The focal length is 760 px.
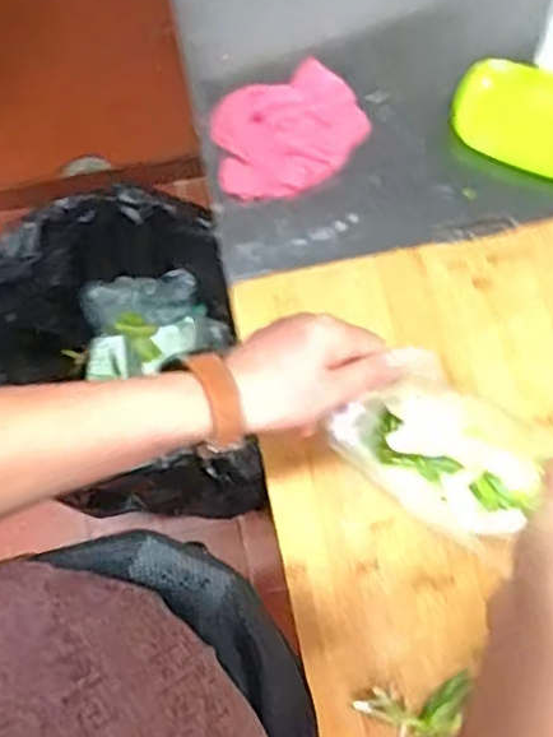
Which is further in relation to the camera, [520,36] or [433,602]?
[520,36]

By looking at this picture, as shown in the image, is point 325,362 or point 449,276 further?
point 449,276

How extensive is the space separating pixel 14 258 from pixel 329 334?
774 millimetres

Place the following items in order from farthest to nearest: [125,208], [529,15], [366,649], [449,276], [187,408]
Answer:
[125,208] > [529,15] > [449,276] > [366,649] > [187,408]

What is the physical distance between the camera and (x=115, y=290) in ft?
4.144

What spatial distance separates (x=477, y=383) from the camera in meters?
0.741

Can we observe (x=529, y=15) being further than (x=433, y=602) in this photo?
Yes

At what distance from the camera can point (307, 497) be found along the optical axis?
2.303 ft

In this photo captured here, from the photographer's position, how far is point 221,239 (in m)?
0.807

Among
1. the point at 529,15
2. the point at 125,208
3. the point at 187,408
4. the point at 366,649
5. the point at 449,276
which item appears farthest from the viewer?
the point at 125,208

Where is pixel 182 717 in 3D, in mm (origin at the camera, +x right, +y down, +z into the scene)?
(-48, 177, 374)

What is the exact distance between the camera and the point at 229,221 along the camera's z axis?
2.662 feet

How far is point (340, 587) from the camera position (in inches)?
26.91

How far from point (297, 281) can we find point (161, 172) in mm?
1012

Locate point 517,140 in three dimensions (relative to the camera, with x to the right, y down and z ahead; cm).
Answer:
(25.6, -23.8, 81.1)

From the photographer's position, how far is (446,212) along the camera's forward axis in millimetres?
788

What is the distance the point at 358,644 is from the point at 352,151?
50.2 centimetres

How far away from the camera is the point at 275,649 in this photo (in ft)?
1.810

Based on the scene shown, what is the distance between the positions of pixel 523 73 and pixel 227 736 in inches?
28.35

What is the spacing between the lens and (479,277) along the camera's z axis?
0.762 metres

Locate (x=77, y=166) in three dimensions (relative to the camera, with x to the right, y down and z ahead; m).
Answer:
(-0.415, -0.418, 1.662)

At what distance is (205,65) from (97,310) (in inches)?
17.53

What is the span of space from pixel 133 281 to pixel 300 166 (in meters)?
0.534
